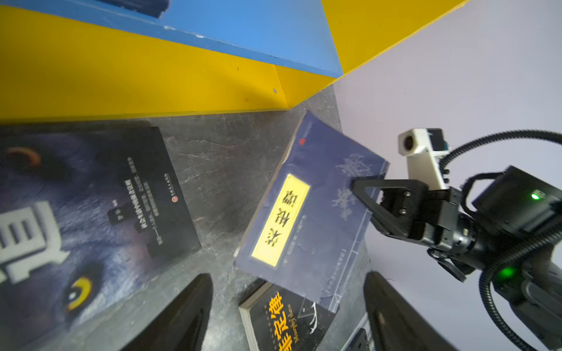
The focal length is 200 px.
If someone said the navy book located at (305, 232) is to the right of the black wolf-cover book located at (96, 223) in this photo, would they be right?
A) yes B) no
A) yes
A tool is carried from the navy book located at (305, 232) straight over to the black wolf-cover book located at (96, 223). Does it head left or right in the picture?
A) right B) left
B) left
